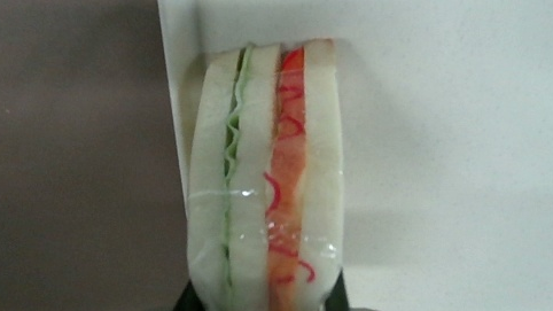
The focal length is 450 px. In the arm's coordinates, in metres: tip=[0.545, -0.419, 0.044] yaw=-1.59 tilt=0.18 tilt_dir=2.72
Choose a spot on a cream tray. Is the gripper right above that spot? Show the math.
Cream tray: at (451, 35)
Spot straight below the gripper: (271, 286)
Error right in the image ~ 0.066 m
Error up in the image ~ 0.086 m
Image right, in the arm's axes = (cos(yaw), sin(yaw)) = (cos(-1.59), sin(-1.59)) = (-0.019, -1.000)
Image up, in the arm's axes = (-sin(yaw), cos(yaw)) = (1.000, -0.019)
Move = error right * image right + error up * image up = 0.066 * (-0.019, -1.000) + 0.086 * (1.000, -0.019) = (0.085, -0.068) m
Goal = tip + move = (0.545, -0.419) + (0.085, -0.068) = (0.630, -0.487) m
Length of the move = sqrt(0.085**2 + (-0.068)**2) = 0.109 m
Lined up (within 0.02 m)? 0.109 >= 0.02, so no
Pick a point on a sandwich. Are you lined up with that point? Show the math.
Sandwich: at (267, 195)
Spot straight below the gripper: (271, 286)
Error right in the image ~ 0.003 m
Error up in the image ~ 0.045 m
Image right, in the arm's axes = (cos(yaw), sin(yaw)) = (cos(-1.59), sin(-1.59)) = (-0.019, -1.000)
Image up, in the arm's axes = (-sin(yaw), cos(yaw)) = (1.000, -0.019)
Move = error right * image right + error up * image up = 0.003 * (-0.019, -1.000) + 0.045 * (1.000, -0.019) = (0.045, -0.004) m
Goal = tip + move = (0.545, -0.419) + (0.045, -0.004) = (0.590, -0.423) m
Length of the move = sqrt(0.045**2 + (-0.004)**2) = 0.045 m
Lined up (within 0.02 m)? 0.045 >= 0.02, so no
